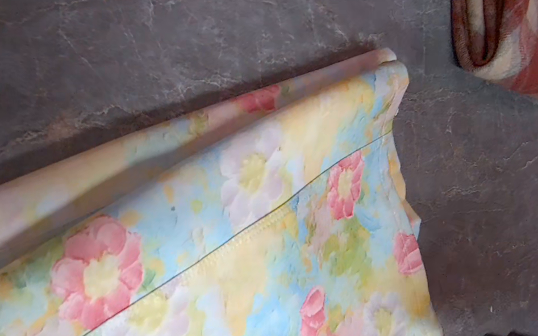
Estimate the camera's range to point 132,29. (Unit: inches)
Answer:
8.1
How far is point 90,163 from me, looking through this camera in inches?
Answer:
6.8
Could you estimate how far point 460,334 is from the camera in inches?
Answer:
15.9
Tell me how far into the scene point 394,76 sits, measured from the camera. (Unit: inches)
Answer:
11.4
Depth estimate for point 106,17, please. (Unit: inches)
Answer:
7.8
